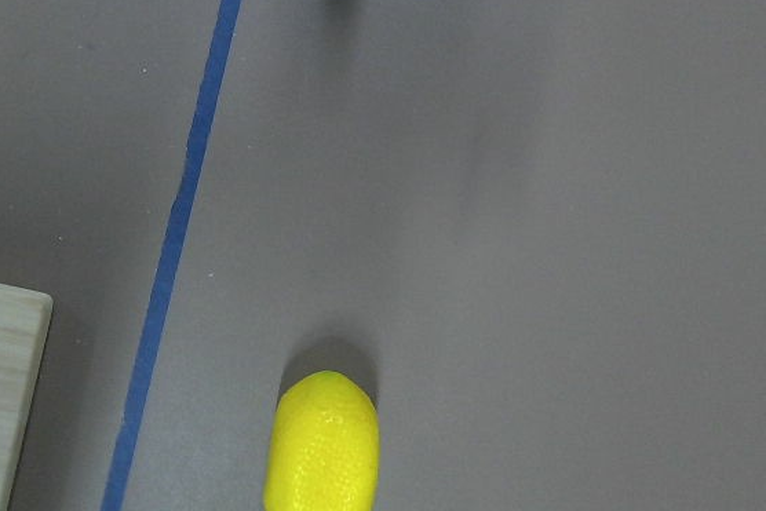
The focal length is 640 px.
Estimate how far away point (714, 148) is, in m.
0.347
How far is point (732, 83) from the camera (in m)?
0.348
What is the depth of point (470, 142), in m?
0.336
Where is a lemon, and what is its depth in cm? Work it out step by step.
Location: (320, 485)
Edge pixels: (270, 447), (378, 462)
Apparent size = √((378 - 270)² + (462 - 447)²) = 109 px
Real size ≈ 5.1 cm
Distance = focal length × real size / apparent size = 640 × 5.1 / 109 = 29.9 cm
